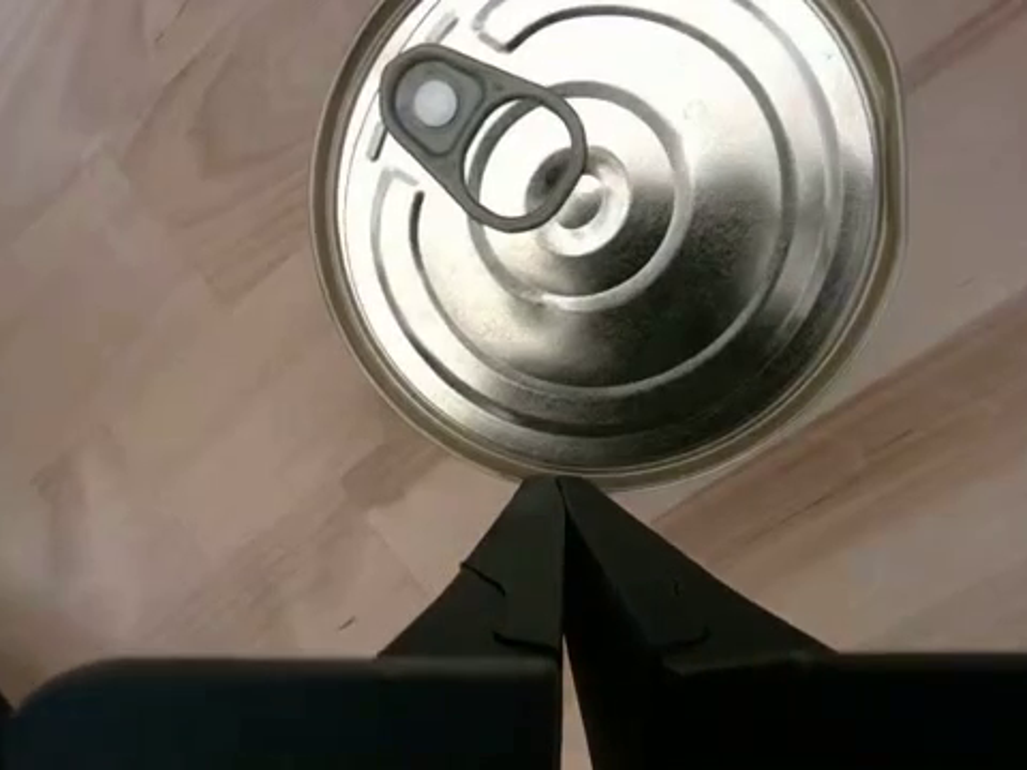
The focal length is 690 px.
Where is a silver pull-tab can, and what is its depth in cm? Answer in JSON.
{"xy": [610, 191], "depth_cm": 14.2}
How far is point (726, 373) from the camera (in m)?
0.144
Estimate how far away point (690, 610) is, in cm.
6.4
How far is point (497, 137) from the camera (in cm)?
14.4
